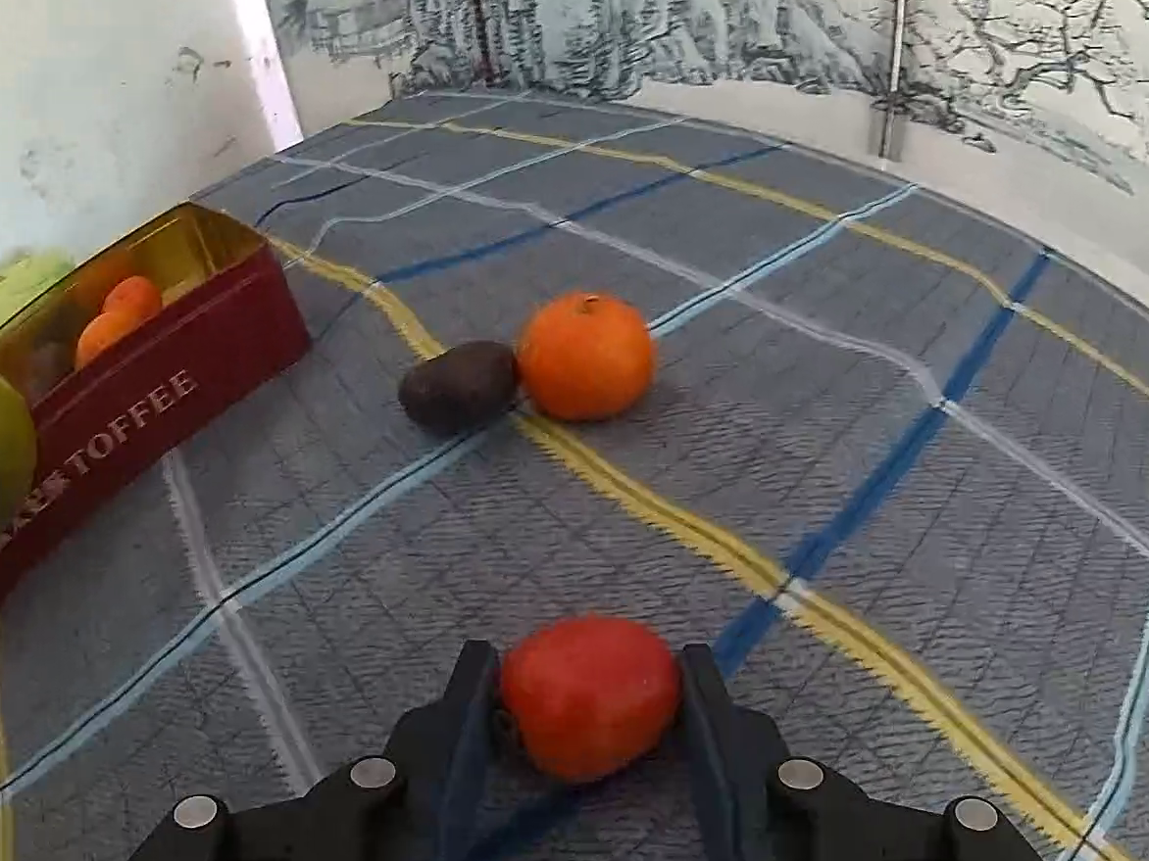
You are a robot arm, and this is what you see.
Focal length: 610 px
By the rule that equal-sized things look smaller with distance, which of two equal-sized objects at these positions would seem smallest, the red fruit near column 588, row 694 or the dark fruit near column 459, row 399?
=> the dark fruit
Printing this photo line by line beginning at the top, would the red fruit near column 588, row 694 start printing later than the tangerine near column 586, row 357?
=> yes
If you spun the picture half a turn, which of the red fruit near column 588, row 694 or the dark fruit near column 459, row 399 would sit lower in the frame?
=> the dark fruit
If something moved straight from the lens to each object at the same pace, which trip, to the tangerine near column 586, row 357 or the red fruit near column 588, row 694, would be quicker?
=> the red fruit
